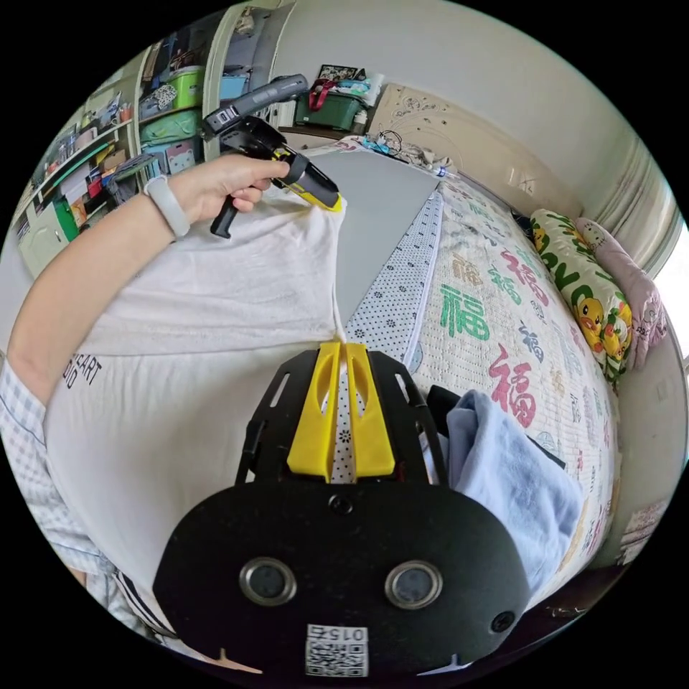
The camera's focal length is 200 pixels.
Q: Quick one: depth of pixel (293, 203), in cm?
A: I'd say 38.3 cm.
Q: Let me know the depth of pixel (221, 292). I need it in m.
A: Roughly 0.241 m from the viewpoint.
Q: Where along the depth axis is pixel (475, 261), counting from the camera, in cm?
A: I'd estimate 47.4 cm.
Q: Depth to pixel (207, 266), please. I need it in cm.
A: Close to 25.5 cm.
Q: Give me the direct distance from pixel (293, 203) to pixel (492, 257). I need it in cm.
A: Roughly 62.5 cm.
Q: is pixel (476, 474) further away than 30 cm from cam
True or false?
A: false
